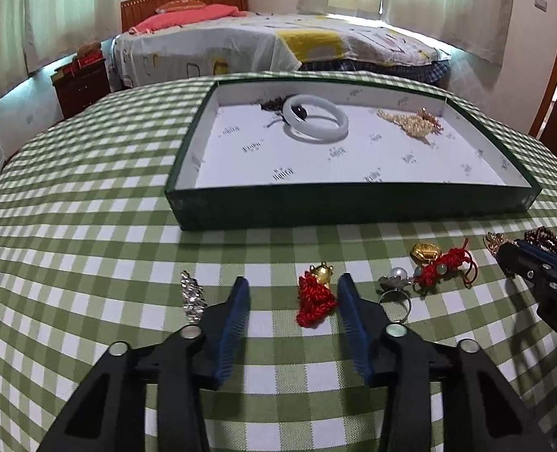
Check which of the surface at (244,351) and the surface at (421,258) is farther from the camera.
the surface at (421,258)
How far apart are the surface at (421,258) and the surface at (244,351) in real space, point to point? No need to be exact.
0.12 metres
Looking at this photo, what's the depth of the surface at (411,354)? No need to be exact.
0.06 metres
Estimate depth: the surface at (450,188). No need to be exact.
0.14 metres
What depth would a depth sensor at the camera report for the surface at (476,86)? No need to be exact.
1.08 metres
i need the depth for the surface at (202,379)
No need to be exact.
0.06 metres
